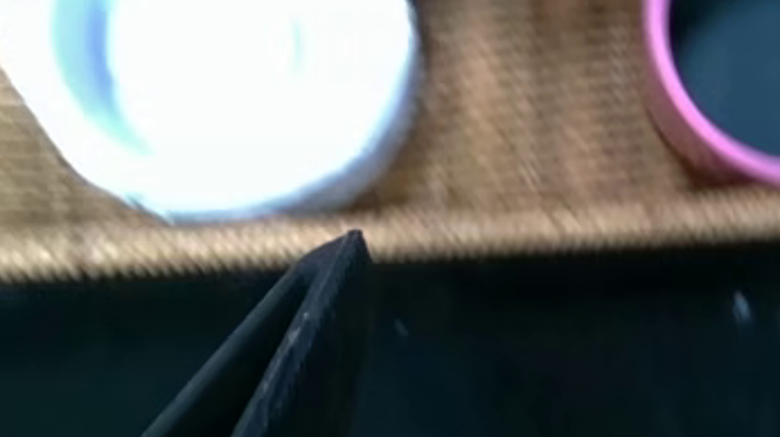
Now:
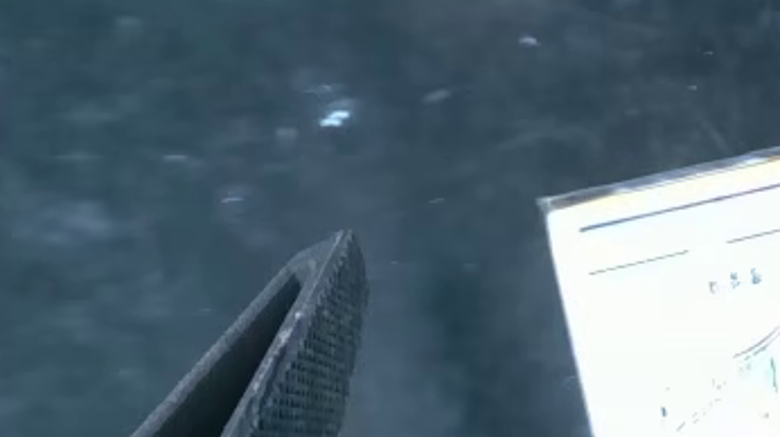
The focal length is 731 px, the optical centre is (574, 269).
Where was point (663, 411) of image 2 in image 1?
out of view
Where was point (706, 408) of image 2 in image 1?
out of view
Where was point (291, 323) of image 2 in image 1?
on the gripper
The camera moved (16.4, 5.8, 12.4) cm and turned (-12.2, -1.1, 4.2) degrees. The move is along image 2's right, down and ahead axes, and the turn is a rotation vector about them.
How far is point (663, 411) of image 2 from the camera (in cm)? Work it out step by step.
Match in image 1: out of view, so can't triangulate
Depth by eye ≈ 15.9 cm
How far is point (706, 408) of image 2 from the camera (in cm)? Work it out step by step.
Match in image 1: out of view, so can't triangulate
Depth by eye ≈ 16.0 cm
